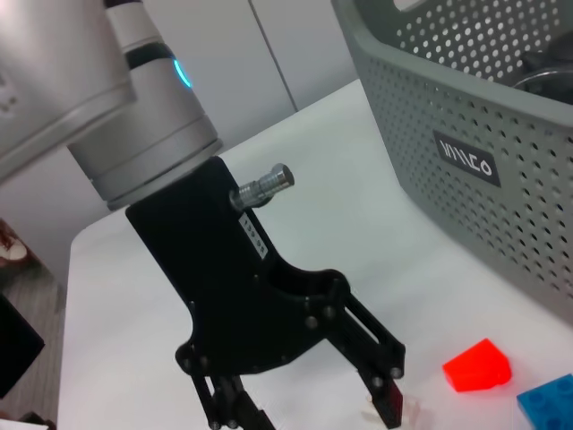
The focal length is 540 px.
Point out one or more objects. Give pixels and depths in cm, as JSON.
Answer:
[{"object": "bright red block", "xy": [476, 365], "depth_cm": 30.0}]

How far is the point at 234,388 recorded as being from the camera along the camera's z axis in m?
0.262

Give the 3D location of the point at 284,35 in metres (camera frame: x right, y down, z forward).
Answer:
(-0.010, -0.224, 0.669)

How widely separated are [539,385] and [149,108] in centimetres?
24.4

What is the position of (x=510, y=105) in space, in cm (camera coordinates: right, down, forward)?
(8.8, -4.6, 22.1)

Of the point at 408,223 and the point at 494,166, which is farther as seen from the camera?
the point at 408,223

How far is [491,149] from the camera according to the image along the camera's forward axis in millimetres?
269

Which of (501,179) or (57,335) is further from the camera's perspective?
(57,335)

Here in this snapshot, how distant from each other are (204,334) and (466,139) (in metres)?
0.166

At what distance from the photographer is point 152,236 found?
22.2 centimetres

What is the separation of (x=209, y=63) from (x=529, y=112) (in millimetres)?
506

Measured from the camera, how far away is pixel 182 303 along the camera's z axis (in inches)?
18.79

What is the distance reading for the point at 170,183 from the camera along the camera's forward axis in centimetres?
21.2

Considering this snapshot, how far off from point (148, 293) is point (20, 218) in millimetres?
278

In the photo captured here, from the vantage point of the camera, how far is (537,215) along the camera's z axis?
0.266 metres

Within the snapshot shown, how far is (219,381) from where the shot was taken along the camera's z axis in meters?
0.258

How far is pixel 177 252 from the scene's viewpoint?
225 millimetres

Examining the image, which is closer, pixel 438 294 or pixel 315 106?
pixel 438 294
